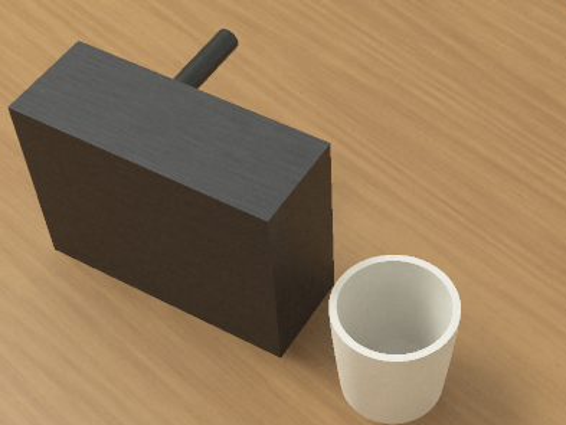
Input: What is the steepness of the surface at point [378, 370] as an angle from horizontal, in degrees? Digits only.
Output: 87
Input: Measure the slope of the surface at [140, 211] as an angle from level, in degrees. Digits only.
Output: 90
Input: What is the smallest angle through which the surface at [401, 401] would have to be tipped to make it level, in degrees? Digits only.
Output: 85
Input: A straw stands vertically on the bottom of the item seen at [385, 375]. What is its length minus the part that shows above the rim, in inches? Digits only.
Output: 2.2
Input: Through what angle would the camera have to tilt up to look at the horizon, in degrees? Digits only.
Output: 49
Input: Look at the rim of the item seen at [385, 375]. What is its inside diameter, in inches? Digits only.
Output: 2.1
